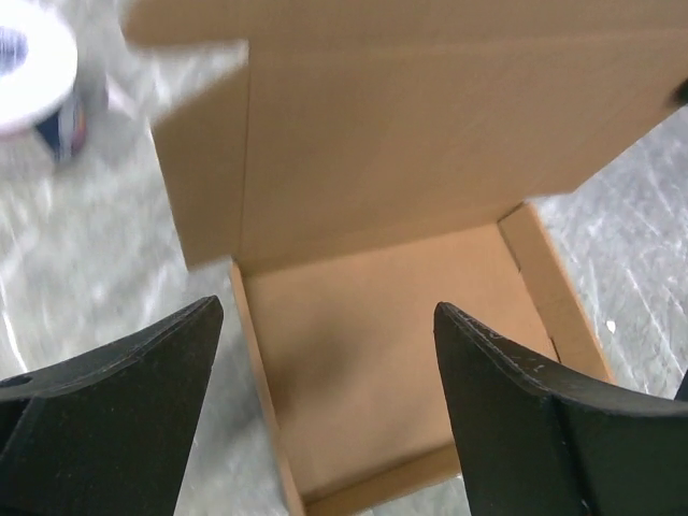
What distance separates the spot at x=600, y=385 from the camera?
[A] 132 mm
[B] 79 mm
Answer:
[B] 79 mm
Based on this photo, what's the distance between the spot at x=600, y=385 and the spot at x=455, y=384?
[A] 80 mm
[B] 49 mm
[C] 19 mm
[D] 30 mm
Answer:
[B] 49 mm
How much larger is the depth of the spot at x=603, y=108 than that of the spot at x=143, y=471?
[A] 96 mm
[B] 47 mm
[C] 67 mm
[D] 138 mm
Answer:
[A] 96 mm
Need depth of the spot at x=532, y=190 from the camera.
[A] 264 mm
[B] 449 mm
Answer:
[A] 264 mm
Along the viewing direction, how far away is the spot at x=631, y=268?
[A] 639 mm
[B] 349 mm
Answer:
[B] 349 mm
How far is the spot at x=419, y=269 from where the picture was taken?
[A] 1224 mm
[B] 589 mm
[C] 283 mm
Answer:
[C] 283 mm
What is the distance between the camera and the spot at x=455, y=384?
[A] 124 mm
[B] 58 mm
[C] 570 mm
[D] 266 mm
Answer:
[A] 124 mm
